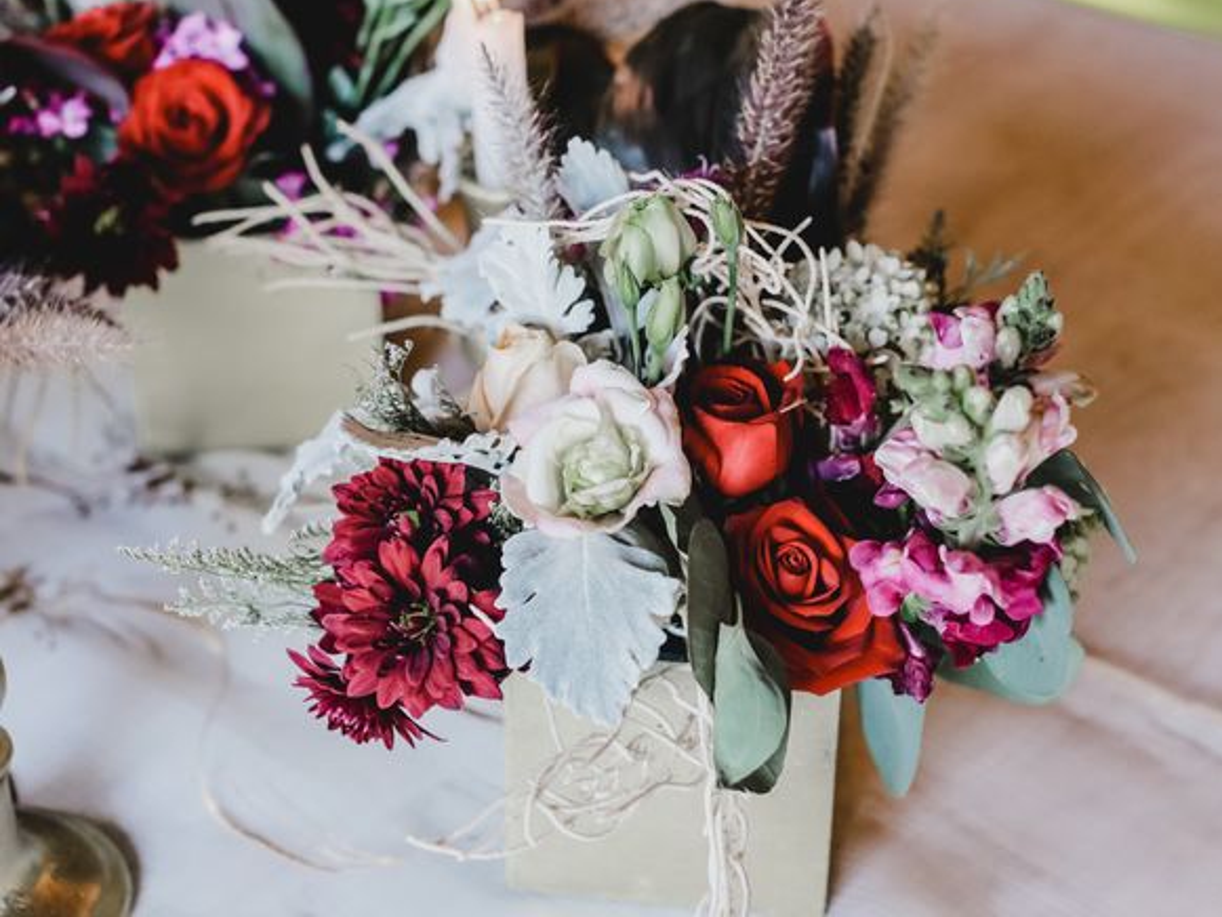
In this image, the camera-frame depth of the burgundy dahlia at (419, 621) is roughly 713 mm.
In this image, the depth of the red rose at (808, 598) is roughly 707 mm.
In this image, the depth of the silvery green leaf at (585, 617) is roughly 699 mm.
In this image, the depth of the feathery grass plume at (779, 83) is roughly 803 mm.
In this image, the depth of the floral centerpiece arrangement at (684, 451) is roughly 728 mm.
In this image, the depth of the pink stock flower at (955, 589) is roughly 691 mm.
